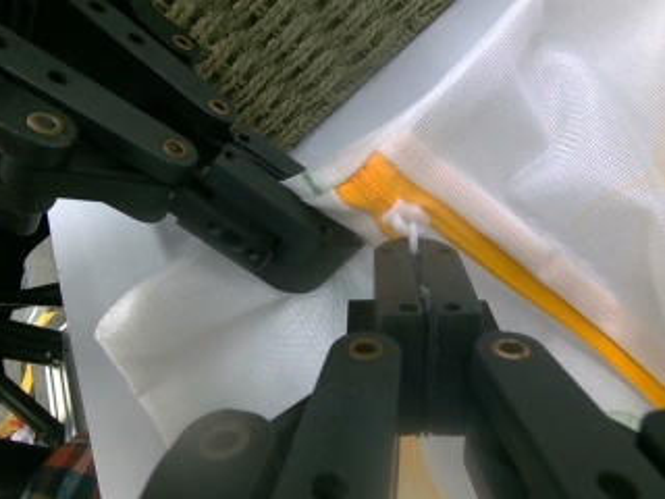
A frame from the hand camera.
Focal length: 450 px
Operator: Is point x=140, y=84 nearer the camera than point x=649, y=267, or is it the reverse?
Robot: Point x=649, y=267.
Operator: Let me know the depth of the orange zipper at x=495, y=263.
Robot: 5.0 inches.
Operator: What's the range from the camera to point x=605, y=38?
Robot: 6.3 inches.
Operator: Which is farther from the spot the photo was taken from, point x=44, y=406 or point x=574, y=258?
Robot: Point x=44, y=406.
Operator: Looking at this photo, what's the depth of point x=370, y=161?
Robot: 4.7 inches.
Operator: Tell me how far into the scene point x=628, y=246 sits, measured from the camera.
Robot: 4.7 inches.
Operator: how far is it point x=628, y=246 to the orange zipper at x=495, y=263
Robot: 1.5 inches.
